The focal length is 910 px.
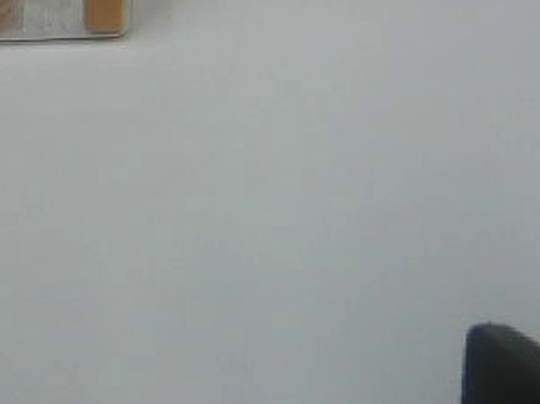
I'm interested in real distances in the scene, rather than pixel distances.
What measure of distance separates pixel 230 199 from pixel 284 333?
67 mm

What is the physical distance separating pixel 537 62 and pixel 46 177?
0.245 metres

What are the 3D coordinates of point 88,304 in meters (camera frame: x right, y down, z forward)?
(-0.074, 0.042, 0.368)

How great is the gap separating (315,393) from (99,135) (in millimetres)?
153

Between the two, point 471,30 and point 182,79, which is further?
point 471,30

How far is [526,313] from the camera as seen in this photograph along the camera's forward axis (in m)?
0.386

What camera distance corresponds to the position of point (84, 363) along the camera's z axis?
354 millimetres

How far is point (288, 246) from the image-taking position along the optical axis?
1.288 feet

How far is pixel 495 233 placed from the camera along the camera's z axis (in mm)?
406

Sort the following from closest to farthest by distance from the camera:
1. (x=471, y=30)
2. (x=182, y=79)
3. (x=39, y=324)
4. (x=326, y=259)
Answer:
(x=39, y=324), (x=326, y=259), (x=182, y=79), (x=471, y=30)

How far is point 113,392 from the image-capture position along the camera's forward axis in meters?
0.349

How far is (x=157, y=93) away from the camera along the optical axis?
432 mm

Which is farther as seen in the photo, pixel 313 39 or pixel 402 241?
pixel 313 39

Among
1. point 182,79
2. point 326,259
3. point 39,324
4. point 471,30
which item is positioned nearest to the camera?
point 39,324

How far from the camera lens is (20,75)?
43.1 cm

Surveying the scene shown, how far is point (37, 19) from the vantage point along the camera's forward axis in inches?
16.94

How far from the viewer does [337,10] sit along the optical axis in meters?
0.473

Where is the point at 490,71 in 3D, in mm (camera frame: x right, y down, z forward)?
(106, -63, 458)

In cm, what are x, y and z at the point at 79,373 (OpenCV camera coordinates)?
(-7.4, 6.7, 35.2)

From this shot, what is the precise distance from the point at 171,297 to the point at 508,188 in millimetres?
158

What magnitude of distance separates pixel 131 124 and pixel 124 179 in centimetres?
3.1

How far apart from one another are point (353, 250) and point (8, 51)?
19.5cm

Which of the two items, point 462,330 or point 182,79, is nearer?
point 462,330
